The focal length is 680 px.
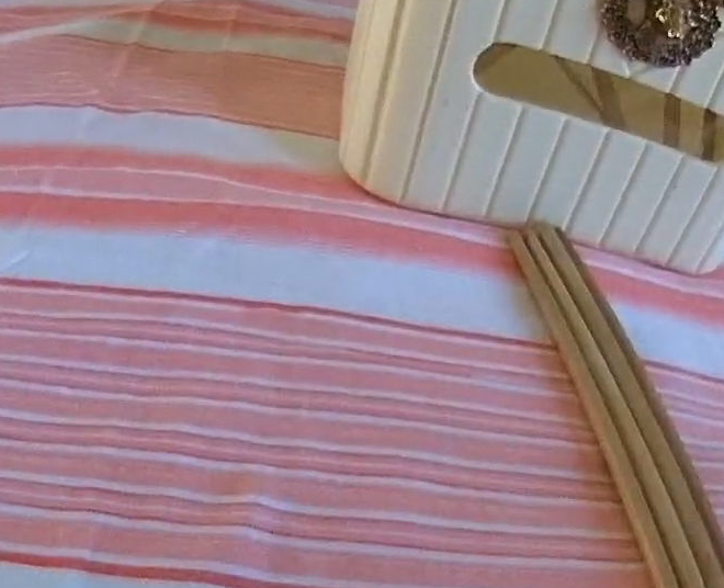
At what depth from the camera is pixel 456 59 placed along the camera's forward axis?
0.198 m

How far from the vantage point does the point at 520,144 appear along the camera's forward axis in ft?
0.704

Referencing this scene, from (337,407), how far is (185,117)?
0.493 feet

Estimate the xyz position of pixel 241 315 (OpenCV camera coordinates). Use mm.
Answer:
(-31, 5, 174)

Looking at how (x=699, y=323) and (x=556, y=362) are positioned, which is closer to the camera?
(x=556, y=362)

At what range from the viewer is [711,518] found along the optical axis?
0.149 metres

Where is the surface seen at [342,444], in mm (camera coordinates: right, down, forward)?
(-4, 34, 149)

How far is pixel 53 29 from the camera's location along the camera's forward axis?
322mm

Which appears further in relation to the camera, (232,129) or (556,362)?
(232,129)

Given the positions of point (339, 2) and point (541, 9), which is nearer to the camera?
point (541, 9)

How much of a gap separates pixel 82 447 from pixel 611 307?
0.516 ft

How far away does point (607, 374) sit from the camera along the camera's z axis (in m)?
0.178

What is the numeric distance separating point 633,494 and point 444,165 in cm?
12.0

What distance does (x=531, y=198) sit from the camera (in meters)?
0.227

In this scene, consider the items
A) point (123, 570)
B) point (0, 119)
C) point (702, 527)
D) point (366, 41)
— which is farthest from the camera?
point (0, 119)

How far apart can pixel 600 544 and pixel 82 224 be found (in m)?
0.168

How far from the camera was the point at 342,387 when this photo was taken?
0.162m

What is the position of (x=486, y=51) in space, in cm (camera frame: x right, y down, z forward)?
(3.8, -7.6, 19.7)

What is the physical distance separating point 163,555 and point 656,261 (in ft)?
0.670

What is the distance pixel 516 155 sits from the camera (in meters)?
0.217

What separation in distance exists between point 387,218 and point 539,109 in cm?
6.1

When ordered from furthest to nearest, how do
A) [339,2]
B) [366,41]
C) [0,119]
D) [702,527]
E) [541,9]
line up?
[339,2] → [0,119] → [366,41] → [541,9] → [702,527]

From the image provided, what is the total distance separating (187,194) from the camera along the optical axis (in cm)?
21.3
